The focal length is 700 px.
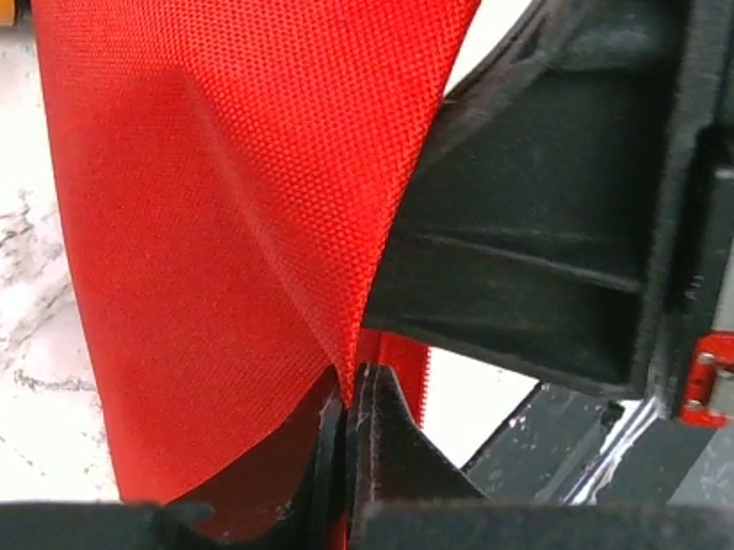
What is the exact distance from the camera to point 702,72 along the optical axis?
0.096 meters

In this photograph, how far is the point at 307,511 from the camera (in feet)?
0.249

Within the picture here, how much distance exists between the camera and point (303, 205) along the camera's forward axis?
11.7 centimetres

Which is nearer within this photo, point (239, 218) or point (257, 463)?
point (257, 463)

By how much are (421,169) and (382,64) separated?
0.075 ft

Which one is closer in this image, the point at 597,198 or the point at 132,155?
the point at 597,198

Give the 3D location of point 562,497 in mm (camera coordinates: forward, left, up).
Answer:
(355, -101, -115)

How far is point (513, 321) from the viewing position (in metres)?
0.139

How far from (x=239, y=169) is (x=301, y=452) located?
0.056m

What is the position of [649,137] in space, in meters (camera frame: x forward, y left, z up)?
(0.113, -0.046, 0.022)

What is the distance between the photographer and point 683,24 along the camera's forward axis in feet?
0.321

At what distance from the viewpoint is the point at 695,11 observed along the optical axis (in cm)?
9.2

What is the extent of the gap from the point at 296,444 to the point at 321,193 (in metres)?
0.041

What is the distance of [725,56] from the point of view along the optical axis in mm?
94

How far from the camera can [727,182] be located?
9.5 centimetres

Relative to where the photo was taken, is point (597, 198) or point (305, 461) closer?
point (305, 461)

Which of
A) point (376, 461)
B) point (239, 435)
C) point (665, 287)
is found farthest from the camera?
point (239, 435)

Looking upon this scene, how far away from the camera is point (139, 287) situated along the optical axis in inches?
6.74

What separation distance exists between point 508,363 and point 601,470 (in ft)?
0.873

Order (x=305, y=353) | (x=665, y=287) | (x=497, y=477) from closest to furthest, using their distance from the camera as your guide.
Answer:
(x=665, y=287), (x=305, y=353), (x=497, y=477)

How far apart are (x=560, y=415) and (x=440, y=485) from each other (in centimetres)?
29.0

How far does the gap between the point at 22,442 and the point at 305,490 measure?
0.586 ft

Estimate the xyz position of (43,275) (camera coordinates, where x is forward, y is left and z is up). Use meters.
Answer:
(0.226, 0.104, 0.000)
